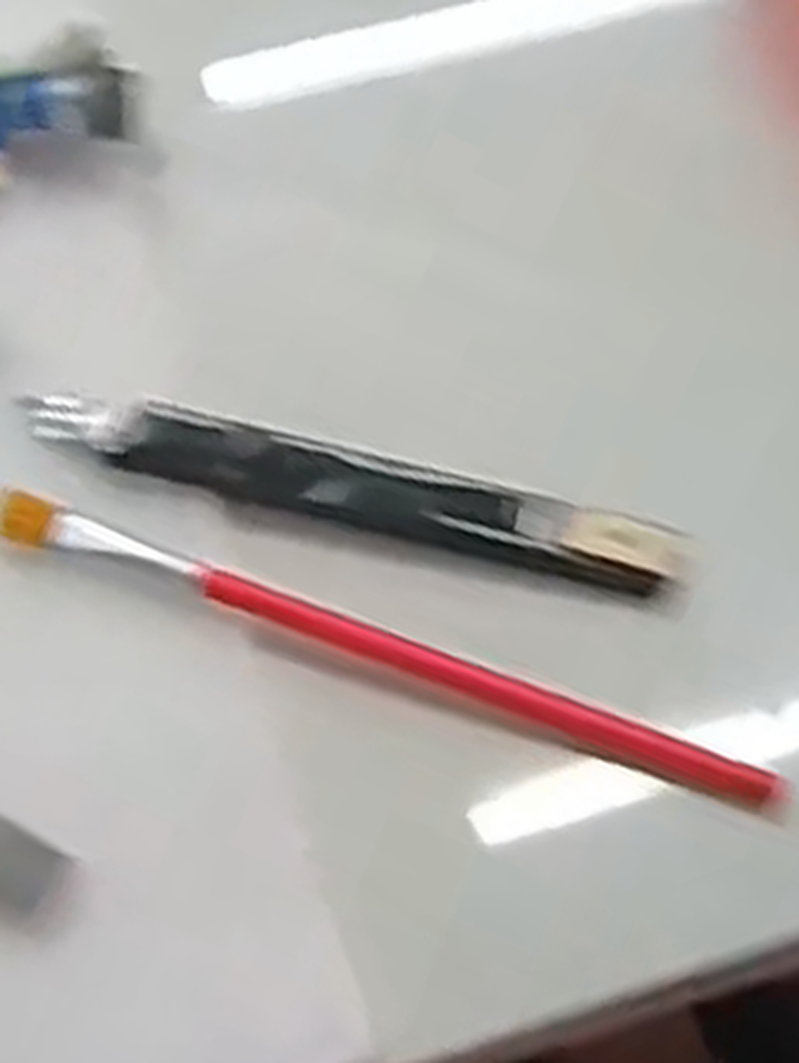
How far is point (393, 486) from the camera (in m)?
0.37
